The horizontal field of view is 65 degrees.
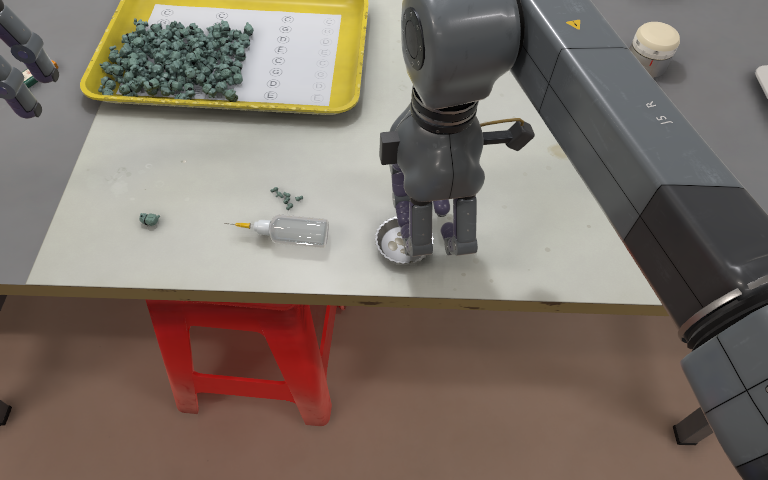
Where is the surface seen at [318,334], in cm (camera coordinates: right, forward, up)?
(-15.8, 145.7, -22.8)

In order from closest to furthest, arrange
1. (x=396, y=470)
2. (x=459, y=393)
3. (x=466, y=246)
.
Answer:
(x=466, y=246) < (x=396, y=470) < (x=459, y=393)

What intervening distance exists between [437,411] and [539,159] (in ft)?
2.452

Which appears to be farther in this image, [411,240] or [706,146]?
[411,240]

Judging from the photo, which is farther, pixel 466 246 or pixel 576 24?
pixel 466 246

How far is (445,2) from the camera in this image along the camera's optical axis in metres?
0.438

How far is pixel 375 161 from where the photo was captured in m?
0.791

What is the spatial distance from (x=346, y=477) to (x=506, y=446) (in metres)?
0.353

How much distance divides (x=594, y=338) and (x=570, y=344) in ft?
0.212

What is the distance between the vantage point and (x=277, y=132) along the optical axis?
0.815 metres

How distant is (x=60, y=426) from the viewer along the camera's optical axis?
1311 millimetres

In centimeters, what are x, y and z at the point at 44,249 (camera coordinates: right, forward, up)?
(-39.1, 69.6, -1.1)

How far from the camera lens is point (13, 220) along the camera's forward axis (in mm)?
720

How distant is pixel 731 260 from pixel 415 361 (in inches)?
44.76

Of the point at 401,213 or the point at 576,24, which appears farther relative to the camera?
the point at 401,213

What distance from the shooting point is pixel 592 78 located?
40.8 centimetres

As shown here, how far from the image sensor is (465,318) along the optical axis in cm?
149.5

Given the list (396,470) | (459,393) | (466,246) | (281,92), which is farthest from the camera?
(459,393)

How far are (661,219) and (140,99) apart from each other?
686 mm

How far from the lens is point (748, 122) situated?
860 mm

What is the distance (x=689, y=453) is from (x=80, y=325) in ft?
4.688

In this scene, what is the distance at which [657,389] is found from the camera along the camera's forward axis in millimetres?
1406

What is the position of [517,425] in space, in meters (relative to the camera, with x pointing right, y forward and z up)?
(0.298, 1.346, -0.414)
